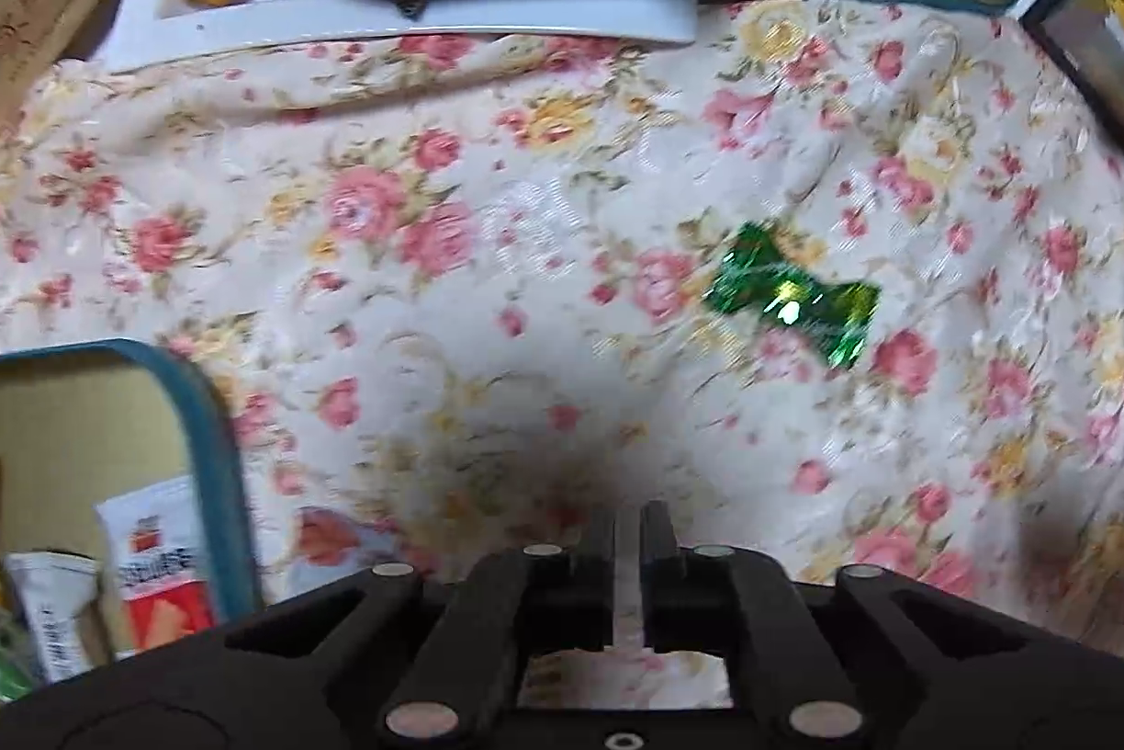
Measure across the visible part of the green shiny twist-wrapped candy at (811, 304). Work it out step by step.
Real span ≈ 5.7 cm
Edges: (721, 259), (868, 332)
Apparent span = sqrt((868 - 721)^2 + (332 - 259)^2) = 164 px
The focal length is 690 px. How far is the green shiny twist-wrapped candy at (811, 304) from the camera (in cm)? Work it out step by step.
Distance = focal length * real span / apparent span = 690 * 5.7 / 164 = 24.0 cm
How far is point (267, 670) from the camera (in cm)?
6.3
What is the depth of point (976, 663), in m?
0.07
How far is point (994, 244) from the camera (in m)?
0.24
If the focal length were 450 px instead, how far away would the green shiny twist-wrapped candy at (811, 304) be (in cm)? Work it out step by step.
Distance = focal length * real span / apparent span = 450 * 5.7 / 164 = 15.6 cm
